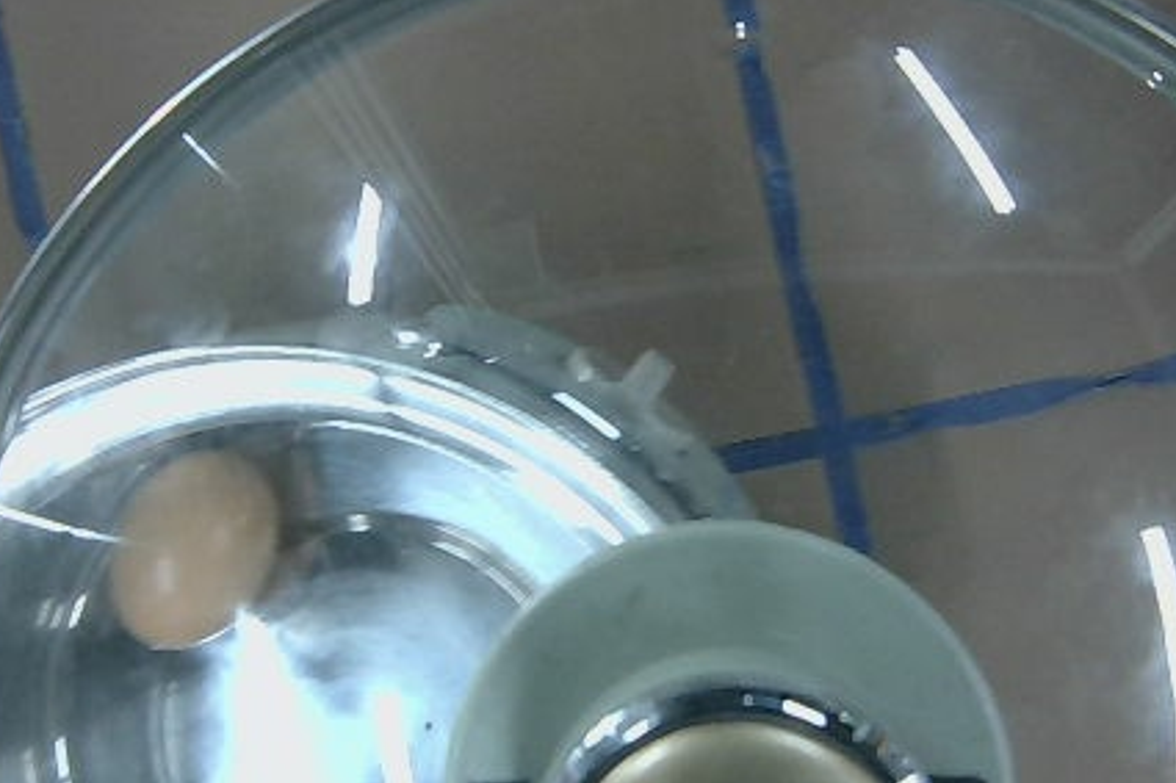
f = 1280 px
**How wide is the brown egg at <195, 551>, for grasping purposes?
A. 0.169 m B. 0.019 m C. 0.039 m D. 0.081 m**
C.

